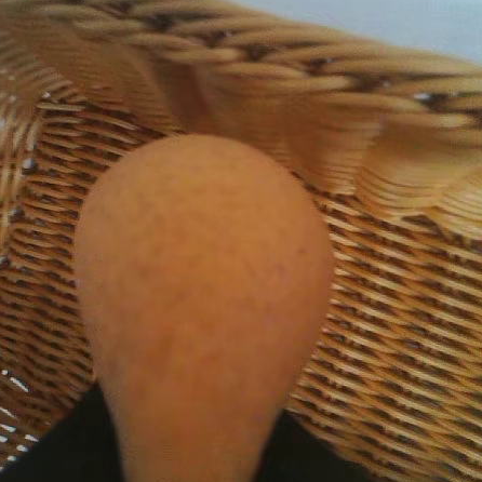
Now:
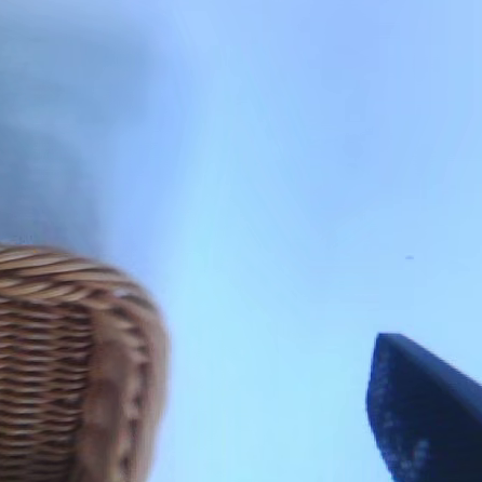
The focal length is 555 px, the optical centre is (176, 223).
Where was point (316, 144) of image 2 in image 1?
out of view
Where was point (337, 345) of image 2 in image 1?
out of view
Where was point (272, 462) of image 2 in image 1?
out of view
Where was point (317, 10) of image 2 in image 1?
out of view
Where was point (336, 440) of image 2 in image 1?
out of view
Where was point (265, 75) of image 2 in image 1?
out of view
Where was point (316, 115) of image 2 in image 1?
out of view
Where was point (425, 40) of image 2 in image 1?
out of view
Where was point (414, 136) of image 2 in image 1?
out of view
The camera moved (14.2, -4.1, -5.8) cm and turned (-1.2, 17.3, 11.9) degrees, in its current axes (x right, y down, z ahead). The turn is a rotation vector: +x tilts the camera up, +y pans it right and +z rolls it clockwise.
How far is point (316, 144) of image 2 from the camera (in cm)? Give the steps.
Match in image 1: out of view, so can't triangulate
Depth by eye: about 27.7 cm
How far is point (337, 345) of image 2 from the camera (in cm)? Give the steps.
Match in image 1: out of view, so can't triangulate
Depth by eye: about 29.1 cm
